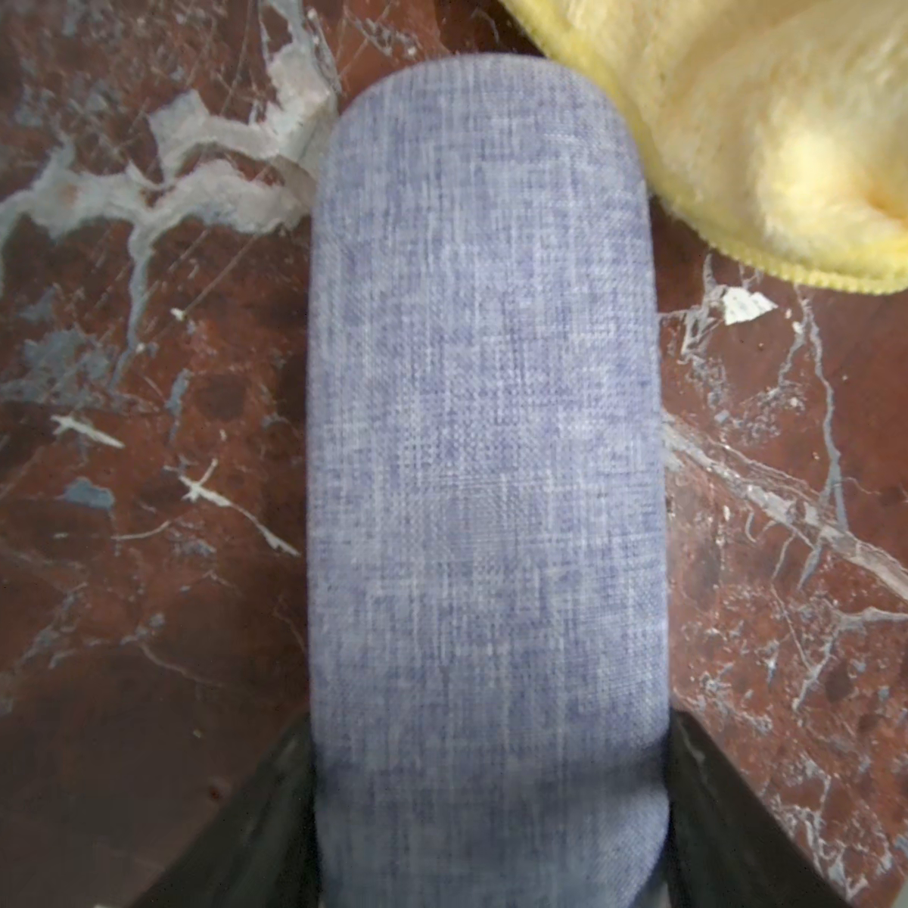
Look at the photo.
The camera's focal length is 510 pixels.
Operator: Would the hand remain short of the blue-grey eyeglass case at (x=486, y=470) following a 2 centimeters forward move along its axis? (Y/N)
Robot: N
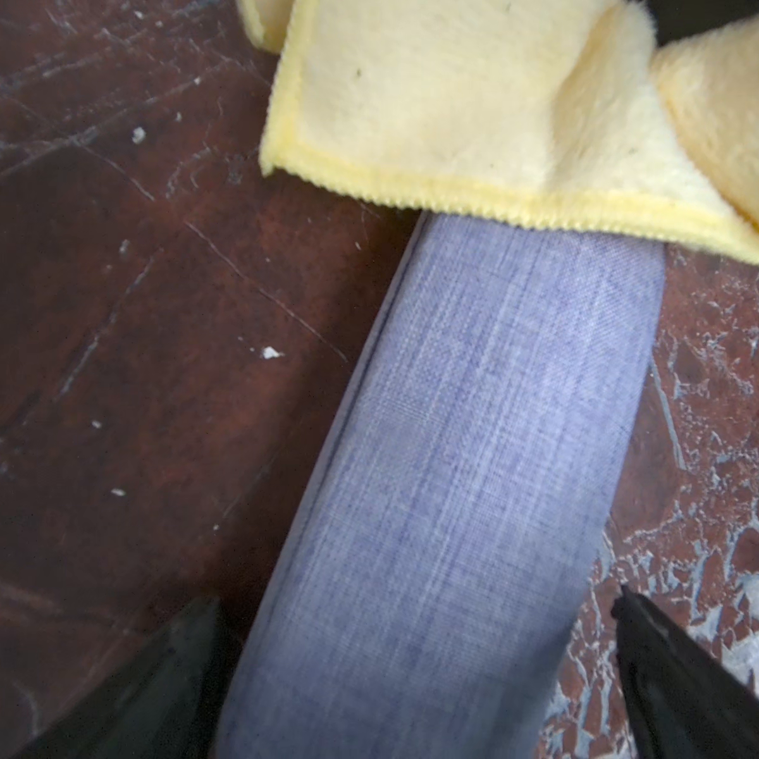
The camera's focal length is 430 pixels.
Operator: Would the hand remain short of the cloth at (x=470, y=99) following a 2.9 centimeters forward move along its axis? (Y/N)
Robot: Y
